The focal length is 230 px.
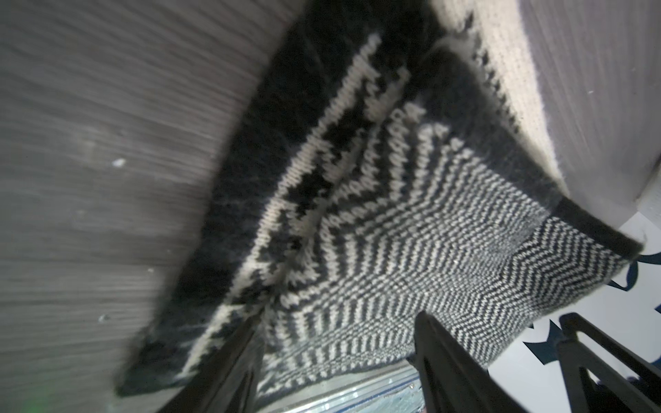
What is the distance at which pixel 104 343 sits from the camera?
0.095m

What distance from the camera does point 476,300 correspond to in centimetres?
20.3

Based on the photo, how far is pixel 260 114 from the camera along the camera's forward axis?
7.2cm

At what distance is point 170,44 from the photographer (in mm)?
55

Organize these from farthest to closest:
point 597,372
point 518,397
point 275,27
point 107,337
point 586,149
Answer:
1. point 518,397
2. point 586,149
3. point 597,372
4. point 107,337
5. point 275,27

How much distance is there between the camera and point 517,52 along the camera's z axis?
0.101 m

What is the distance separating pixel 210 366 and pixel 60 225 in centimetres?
5.7

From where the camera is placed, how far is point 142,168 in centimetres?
6.7

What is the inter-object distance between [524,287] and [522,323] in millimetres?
47

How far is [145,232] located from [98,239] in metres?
0.012

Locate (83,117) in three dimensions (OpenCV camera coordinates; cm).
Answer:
(-6.1, -1.9, 5.6)

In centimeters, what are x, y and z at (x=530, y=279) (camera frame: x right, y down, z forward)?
(17.3, 6.5, 20.3)

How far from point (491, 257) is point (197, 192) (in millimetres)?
204

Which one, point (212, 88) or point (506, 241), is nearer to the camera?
point (212, 88)

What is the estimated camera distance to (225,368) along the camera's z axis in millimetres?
66

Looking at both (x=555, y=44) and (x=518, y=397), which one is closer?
(x=555, y=44)

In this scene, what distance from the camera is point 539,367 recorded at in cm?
61.8

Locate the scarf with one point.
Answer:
[393, 232]
